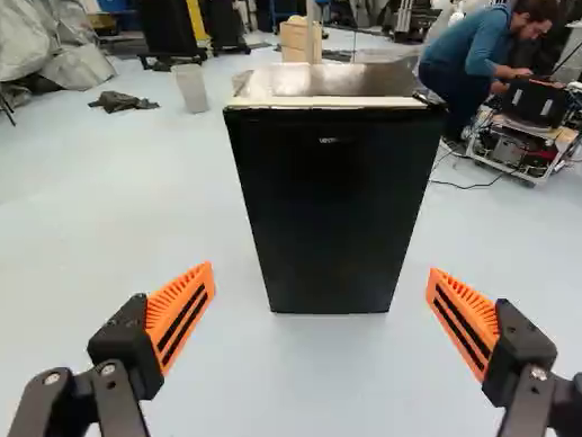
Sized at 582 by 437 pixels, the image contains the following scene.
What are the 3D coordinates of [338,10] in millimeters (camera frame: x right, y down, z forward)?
(1184, -5170, 6412)

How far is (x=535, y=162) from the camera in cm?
136.9

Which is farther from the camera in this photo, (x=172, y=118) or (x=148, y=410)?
(x=172, y=118)

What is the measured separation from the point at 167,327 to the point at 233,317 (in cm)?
98.6

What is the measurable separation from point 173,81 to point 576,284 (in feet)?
14.115

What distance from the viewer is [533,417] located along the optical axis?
0.260 ft

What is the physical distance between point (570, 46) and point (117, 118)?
3.482 m

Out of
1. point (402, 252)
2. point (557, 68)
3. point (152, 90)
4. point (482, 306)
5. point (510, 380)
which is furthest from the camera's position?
point (152, 90)

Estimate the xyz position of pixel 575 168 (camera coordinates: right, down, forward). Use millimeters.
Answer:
(1967, -345, 1589)

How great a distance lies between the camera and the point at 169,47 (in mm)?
4024

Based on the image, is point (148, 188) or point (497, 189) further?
point (148, 188)

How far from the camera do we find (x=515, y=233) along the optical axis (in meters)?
1.224

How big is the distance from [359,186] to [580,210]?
1623mm

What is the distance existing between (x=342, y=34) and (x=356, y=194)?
6.614 m

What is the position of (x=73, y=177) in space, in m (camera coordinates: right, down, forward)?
(-1.420, -0.273, 1.936)

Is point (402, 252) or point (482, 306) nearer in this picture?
point (482, 306)

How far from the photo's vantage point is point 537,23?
4.266 feet

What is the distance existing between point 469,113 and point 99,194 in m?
2.462

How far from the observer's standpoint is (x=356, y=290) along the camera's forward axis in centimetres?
88.6

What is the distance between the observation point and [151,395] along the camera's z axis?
12.6 centimetres

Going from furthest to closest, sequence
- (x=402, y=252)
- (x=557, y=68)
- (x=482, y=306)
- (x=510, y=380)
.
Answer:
(x=557, y=68)
(x=402, y=252)
(x=482, y=306)
(x=510, y=380)

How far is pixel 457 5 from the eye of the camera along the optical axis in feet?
6.060

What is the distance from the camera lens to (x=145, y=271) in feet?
4.131
